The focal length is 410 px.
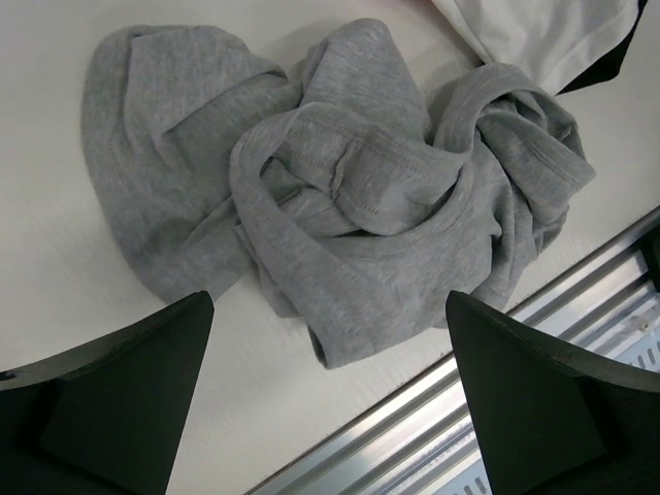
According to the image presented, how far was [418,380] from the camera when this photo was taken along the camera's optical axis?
0.297 m

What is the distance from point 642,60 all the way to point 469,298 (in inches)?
12.00

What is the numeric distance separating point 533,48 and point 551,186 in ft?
0.293

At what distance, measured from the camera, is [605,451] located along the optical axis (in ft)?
0.210

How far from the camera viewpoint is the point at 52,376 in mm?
73

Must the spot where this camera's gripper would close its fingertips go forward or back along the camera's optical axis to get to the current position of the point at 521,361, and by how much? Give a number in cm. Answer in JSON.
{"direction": "back", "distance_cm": 5.7}

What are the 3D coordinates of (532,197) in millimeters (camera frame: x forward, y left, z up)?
(256, -128, 36)

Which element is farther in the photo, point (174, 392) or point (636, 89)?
point (636, 89)

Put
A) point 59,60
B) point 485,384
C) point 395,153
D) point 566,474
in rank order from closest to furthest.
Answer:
point 566,474 → point 485,384 → point 395,153 → point 59,60

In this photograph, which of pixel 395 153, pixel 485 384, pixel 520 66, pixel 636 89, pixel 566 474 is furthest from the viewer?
pixel 636 89

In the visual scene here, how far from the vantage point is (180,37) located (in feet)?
0.628

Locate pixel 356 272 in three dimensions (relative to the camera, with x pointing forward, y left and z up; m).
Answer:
(0.210, -0.012, -0.010)

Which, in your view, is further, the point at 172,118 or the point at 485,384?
the point at 172,118

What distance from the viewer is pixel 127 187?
0.766 feet

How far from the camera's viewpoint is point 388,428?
0.967 feet

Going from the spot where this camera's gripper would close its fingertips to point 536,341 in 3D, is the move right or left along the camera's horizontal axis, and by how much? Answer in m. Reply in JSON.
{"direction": "right", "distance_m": 0.050}

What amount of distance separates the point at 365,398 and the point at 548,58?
25.7cm

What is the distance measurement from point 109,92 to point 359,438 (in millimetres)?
275

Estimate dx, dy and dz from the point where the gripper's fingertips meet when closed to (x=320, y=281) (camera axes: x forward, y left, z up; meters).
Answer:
(0.060, 0.005, 0.003)

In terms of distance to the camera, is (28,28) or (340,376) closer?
(28,28)

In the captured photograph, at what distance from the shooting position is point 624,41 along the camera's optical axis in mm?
284

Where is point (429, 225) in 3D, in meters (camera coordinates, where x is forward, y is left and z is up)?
(0.218, -0.052, 0.015)

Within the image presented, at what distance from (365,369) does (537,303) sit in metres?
0.145

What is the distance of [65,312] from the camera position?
23.6 cm

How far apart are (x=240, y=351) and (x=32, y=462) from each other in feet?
0.662

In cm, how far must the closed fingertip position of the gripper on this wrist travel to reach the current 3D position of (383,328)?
9.0

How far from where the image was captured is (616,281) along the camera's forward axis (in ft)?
1.074
